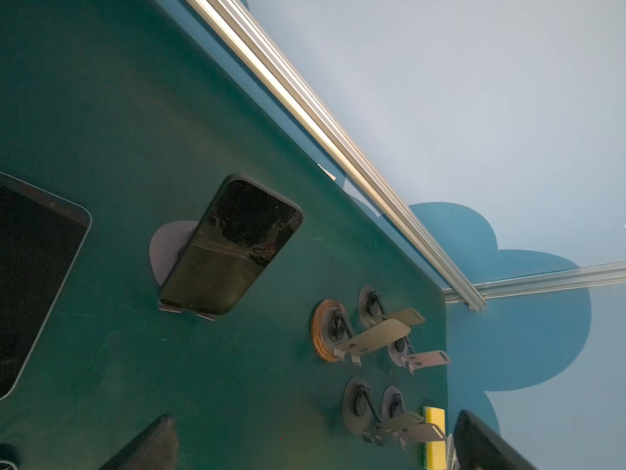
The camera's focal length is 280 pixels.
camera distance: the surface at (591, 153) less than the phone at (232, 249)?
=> no
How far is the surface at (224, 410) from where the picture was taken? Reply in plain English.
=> The surface at (224, 410) sits 11.3 in from the camera.
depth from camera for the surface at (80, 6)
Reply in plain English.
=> The camera is separated from the surface at (80, 6) by 11.8 in.
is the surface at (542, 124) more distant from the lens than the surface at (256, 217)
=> yes
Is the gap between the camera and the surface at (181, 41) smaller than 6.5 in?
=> no
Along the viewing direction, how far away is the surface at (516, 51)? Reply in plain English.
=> The surface at (516, 51) lies at roughly 13.6 in from the camera.
